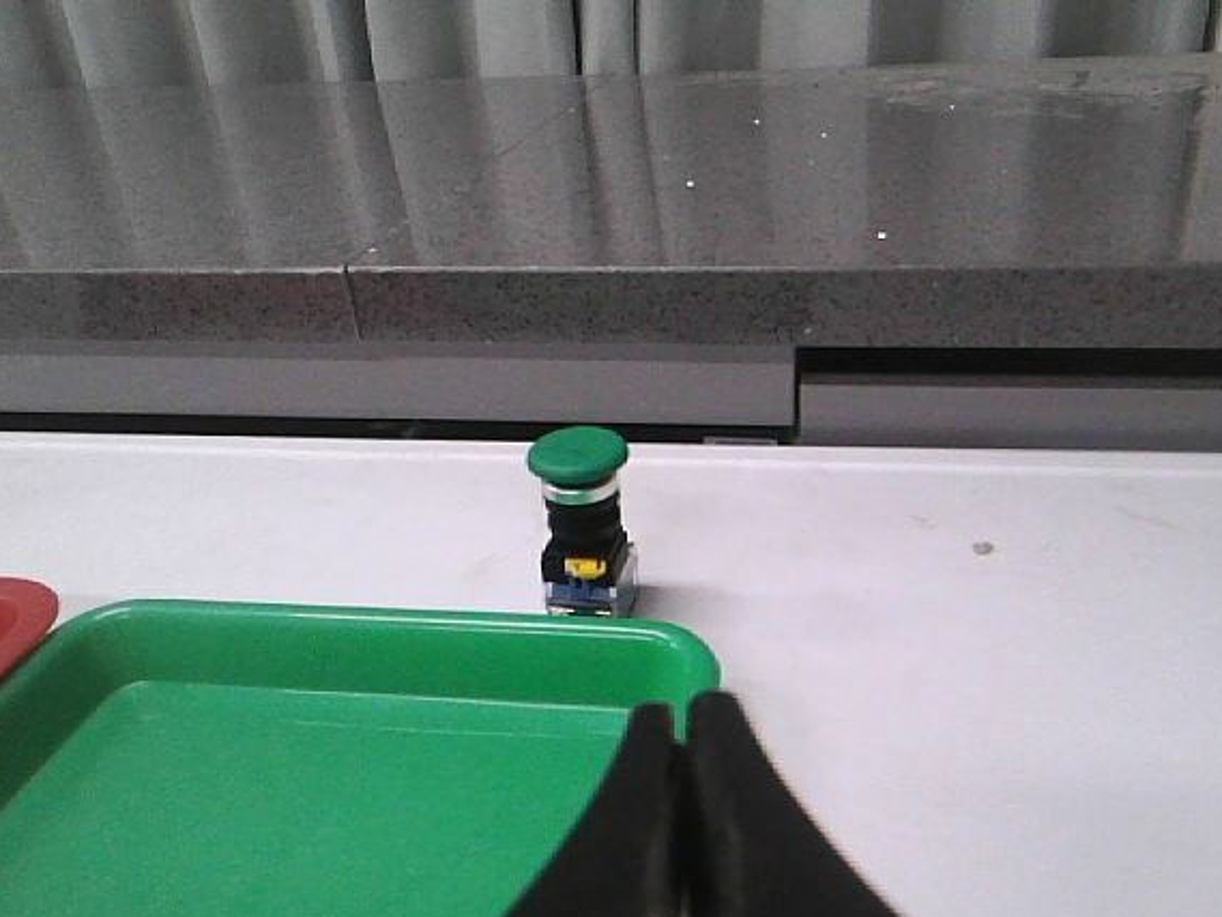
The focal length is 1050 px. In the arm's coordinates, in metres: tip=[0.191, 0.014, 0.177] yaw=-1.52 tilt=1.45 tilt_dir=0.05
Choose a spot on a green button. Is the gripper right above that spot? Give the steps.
Green button: at (578, 456)
Spot straight below the gripper: below the image
Error right in the image ~ -0.042 m
Error up in the image ~ 0.261 m
Image right, in the arm's axes = (cos(yaw), sin(yaw)) = (cos(-1.52), sin(-1.52)) = (0.051, -0.999)
Image up, in the arm's axes = (-sin(yaw), cos(yaw)) = (0.999, 0.051)
Move = error right * image right + error up * image up = -0.042 * (0.051, -0.999) + 0.261 * (0.999, 0.051) = (0.259, 0.055) m
New position = tip + move = (0.191, 0.014) + (0.259, 0.055) = (0.450, 0.069) m
Length of the move = sqrt(0.259**2 + 0.055**2) = 0.265 m
Lined up (within 0.02 m)? 0.265 >= 0.02, so no
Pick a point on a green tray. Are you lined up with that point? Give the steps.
Green tray: at (267, 810)
Spot straight below the gripper: below the image
Error right in the image ~ -0.144 m
Error up in the image ~ 0.171 m
Image right, in the arm's axes = (cos(yaw), sin(yaw)) = (cos(-1.52), sin(-1.52)) = (0.051, -0.999)
Image up, in the arm's axes = (-sin(yaw), cos(yaw)) = (0.999, 0.051)
Move = error right * image right + error up * image up = -0.144 * (0.051, -0.999) + 0.171 * (0.999, 0.051) = (0.163, 0.153) m
New position = tip + move = (0.191, 0.014) + (0.163, 0.153) = (0.354, 0.167) m
Length of the move = sqrt(0.163**2 + 0.153**2) = 0.224 m
Lined up (within 0.02 m)? 0.224 >= 0.02, so no
